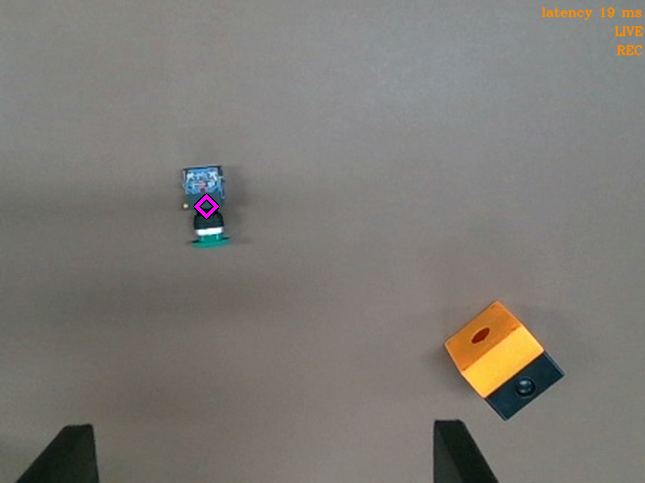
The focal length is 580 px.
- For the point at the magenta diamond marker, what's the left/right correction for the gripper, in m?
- Left 0.079 m
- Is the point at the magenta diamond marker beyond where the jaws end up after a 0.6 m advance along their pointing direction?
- No
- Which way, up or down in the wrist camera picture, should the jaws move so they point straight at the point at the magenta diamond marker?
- Up
